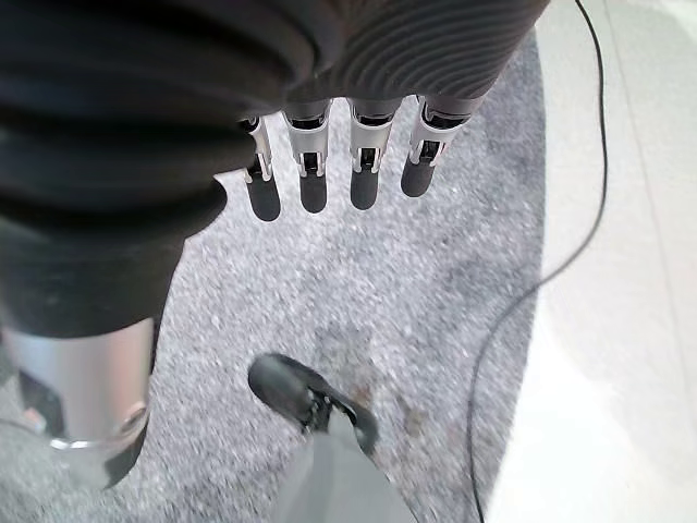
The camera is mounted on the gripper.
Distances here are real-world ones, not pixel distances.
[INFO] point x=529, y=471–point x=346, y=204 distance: 0.48 m
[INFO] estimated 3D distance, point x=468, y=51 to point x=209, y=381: 0.50 m
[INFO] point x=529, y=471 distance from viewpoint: 0.49 m
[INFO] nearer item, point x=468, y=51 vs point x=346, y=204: point x=468, y=51
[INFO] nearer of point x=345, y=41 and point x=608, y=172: point x=345, y=41
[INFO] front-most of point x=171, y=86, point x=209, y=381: point x=171, y=86
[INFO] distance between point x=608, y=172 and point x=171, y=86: 0.79 m
